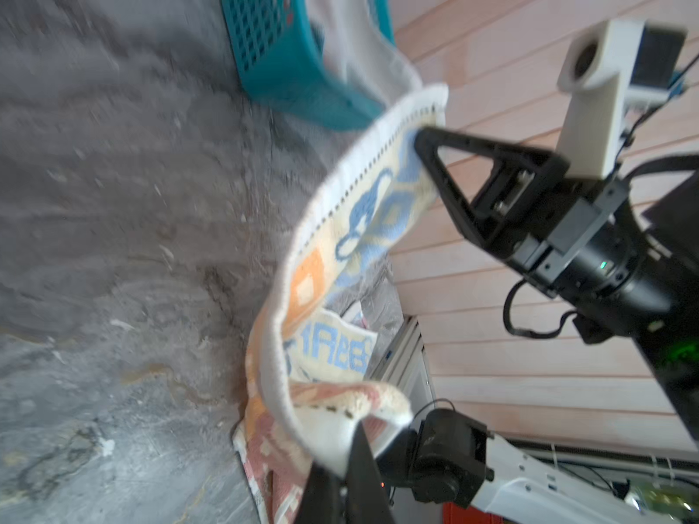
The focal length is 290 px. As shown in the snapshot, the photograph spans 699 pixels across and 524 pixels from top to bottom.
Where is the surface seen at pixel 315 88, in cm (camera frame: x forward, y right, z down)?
(27.1, -3.1, -14.8)

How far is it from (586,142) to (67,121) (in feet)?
1.01

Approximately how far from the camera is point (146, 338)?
188mm

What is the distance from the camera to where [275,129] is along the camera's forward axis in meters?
0.33

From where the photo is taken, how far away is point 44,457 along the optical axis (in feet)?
0.46

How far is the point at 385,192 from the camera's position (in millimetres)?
195

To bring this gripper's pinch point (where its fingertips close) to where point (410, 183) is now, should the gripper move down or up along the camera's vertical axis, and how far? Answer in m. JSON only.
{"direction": "up", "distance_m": 0.105}

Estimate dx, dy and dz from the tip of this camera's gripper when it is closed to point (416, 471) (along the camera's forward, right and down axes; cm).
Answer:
(23.7, 7.9, 17.0)

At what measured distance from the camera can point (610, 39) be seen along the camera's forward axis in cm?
16.9

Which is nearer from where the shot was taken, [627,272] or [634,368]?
[627,272]

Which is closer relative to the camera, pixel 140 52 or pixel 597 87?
pixel 597 87

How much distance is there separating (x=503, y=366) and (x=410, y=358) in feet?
0.67

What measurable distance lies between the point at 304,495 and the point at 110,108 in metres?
0.24

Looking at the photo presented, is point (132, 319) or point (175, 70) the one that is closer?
point (132, 319)

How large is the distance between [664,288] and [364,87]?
333 millimetres

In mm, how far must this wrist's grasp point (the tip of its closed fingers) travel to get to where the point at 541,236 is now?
152

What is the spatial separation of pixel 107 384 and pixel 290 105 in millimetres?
283

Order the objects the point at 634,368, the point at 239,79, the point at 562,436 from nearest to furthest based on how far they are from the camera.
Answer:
1. the point at 239,79
2. the point at 634,368
3. the point at 562,436

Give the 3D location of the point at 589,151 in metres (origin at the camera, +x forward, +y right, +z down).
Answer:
(0.179, 0.142, -0.061)

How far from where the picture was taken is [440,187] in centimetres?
20.0

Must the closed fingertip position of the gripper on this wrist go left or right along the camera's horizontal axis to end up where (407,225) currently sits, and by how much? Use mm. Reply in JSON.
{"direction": "right", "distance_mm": 46}

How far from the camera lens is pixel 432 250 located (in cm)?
62.2

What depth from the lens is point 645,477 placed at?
1.719ft

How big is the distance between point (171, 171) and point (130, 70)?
0.215ft

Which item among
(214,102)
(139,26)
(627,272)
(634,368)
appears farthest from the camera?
(634,368)

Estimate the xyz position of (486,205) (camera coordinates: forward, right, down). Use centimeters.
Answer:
(19.7, 9.0, -3.5)

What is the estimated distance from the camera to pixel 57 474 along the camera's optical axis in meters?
0.14
